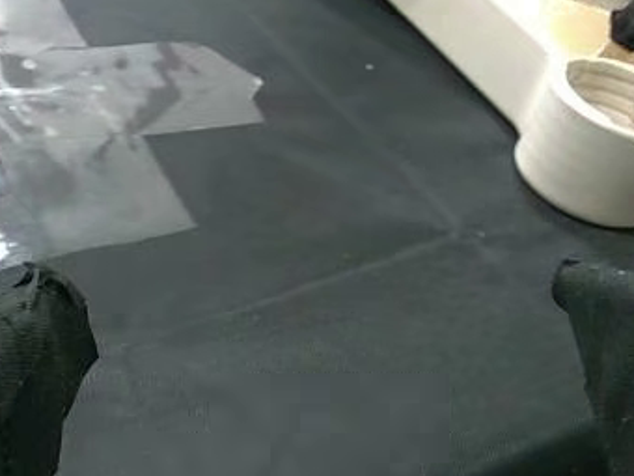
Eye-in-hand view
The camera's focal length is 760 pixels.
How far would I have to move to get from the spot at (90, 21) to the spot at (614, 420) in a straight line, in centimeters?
About 25.3cm apart.
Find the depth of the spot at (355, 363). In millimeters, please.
I'd say 197mm.
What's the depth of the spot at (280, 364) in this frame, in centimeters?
That's 19.0cm.
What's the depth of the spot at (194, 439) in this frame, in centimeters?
Around 16.8cm.
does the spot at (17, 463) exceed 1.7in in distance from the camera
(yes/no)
Yes.
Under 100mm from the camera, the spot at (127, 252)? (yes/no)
No.
